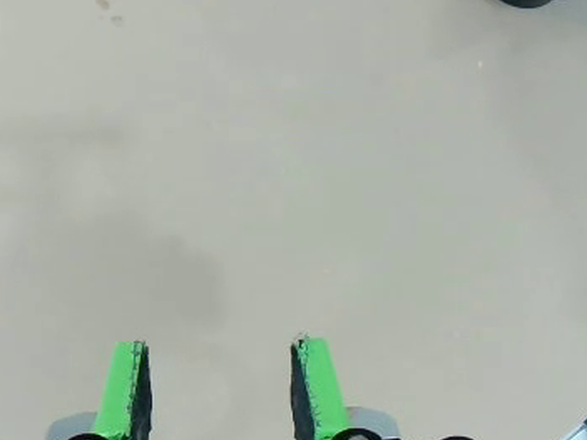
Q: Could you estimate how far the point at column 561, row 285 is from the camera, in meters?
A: 0.388 m.
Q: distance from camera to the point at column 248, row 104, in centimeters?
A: 33.3 cm.
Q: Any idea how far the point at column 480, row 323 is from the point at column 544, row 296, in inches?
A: 2.0 in.
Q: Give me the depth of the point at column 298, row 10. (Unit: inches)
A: 12.9 in.
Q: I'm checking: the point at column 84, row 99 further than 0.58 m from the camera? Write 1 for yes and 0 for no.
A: 0
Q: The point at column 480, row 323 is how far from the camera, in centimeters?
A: 38.2 cm.
